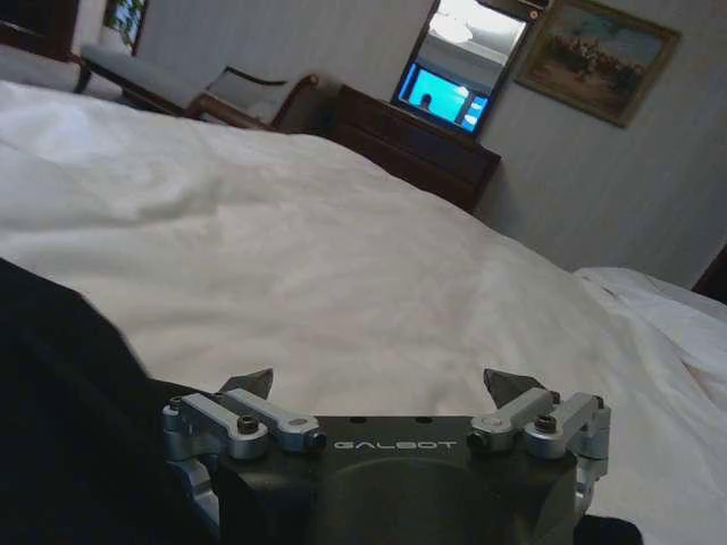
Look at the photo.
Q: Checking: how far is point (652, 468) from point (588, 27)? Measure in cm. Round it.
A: Roughly 335 centimeters.
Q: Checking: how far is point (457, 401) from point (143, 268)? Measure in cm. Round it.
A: Roughly 26 centimeters.
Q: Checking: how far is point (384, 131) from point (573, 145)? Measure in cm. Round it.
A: Roughly 133 centimeters.
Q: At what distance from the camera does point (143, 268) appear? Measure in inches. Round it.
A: About 12 inches.
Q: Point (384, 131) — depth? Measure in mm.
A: 2940 millimeters, roughly.
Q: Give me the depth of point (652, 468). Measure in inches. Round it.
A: Roughly 15 inches.
